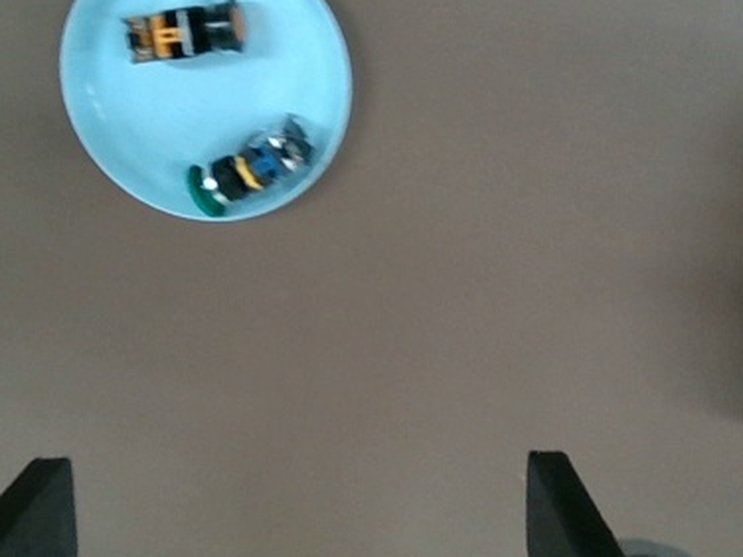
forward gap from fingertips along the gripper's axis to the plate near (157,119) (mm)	354
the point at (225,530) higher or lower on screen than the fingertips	lower
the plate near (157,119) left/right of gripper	left
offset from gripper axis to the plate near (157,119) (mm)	122 to the left, then 71 up
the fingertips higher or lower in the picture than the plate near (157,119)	lower
